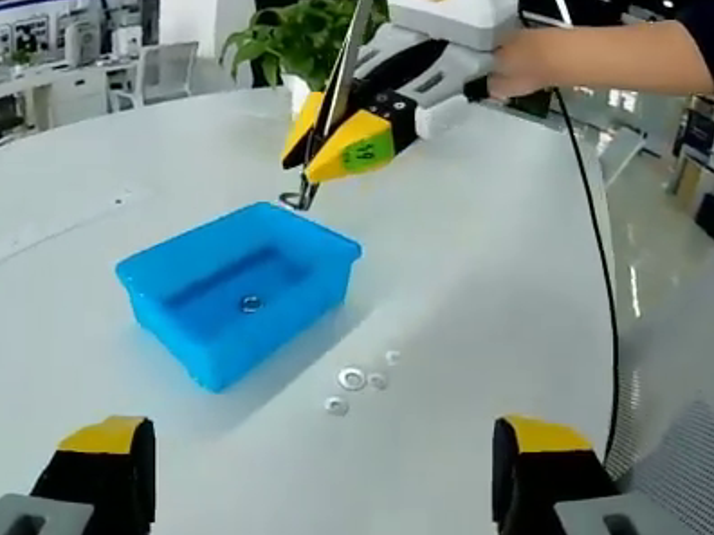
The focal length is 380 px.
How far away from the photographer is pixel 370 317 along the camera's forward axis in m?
0.325

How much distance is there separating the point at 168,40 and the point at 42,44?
9.064ft

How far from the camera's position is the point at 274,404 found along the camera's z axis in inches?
9.33

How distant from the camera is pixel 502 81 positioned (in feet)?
0.782

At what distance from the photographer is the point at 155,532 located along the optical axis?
5.74 inches

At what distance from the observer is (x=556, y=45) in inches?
8.62

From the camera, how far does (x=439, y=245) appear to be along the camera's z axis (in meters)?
0.446

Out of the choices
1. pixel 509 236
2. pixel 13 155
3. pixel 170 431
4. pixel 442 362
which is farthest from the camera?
pixel 13 155

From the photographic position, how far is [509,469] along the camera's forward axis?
0.086 meters

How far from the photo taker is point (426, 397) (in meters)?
0.261

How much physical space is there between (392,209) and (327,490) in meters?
0.382

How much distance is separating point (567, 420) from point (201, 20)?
11.342 ft

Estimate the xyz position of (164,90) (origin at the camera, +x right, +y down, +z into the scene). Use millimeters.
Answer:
(-1286, -1203, 2150)

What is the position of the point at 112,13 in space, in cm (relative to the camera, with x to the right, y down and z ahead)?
(-346.3, -370.5, 375.2)

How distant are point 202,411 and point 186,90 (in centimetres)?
266.0

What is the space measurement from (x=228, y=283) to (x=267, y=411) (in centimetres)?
13.8

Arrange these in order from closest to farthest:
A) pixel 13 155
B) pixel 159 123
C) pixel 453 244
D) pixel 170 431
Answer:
pixel 170 431 → pixel 453 244 → pixel 13 155 → pixel 159 123

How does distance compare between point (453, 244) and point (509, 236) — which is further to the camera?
point (509, 236)

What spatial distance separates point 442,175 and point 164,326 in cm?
55.8

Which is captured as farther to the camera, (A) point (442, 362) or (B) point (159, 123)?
(B) point (159, 123)

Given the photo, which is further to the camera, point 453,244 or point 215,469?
point 453,244

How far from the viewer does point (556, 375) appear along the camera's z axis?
29.0 centimetres

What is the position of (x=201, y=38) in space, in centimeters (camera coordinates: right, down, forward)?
(-127.7, -193.4, 259.3)
